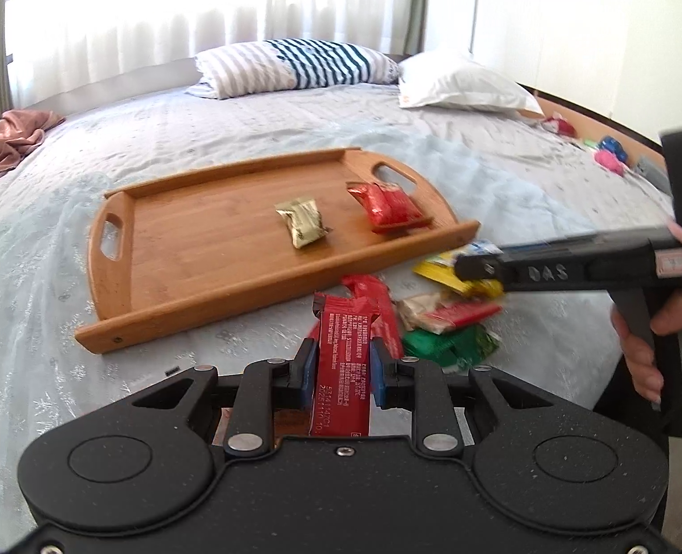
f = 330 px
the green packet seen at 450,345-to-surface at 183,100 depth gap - 79.4 centimeters
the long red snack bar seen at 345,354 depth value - 13.3 centimeters
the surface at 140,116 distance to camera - 83.7 centimeters
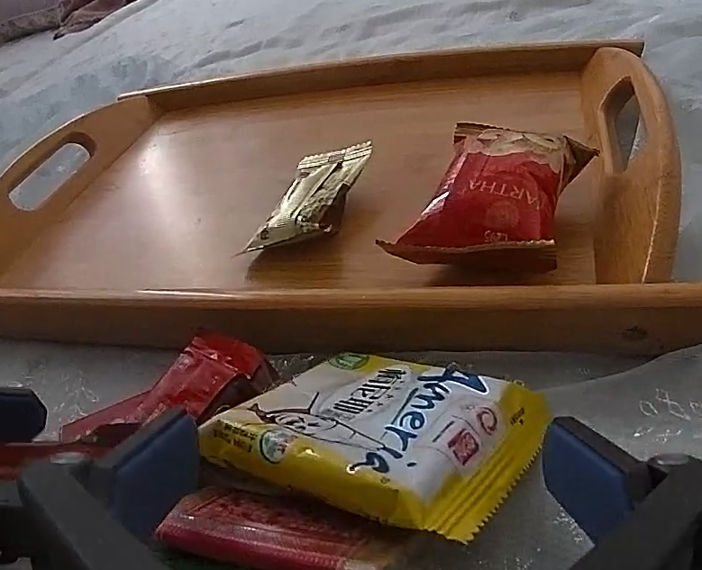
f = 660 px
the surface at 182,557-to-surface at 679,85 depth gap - 18.4 centimeters
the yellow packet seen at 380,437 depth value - 15.9 centimeters
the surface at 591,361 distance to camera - 20.1 centimeters
